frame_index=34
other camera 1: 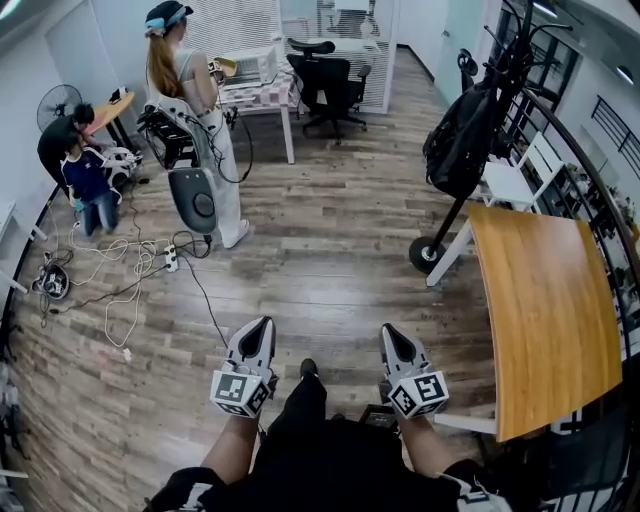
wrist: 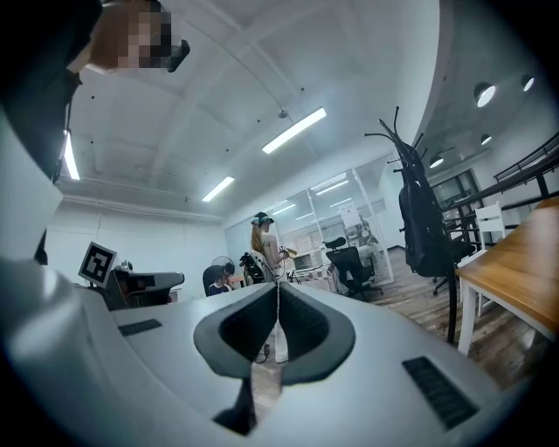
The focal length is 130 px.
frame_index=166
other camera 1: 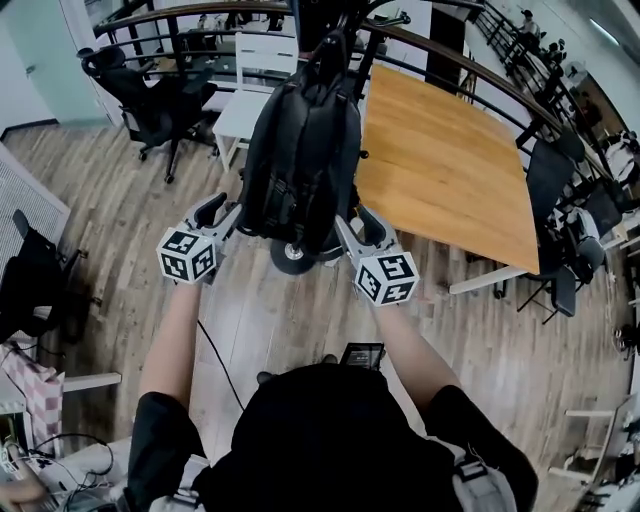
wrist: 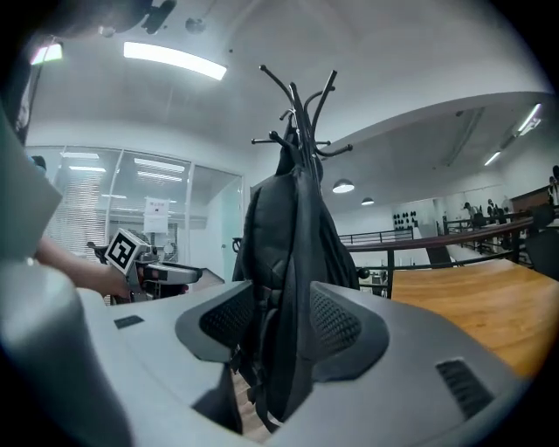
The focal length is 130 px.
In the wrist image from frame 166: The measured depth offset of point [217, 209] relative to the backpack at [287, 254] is 2.09 metres.
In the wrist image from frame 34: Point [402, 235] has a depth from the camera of 2.29 metres.
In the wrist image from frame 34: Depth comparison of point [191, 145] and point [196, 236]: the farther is point [196, 236].
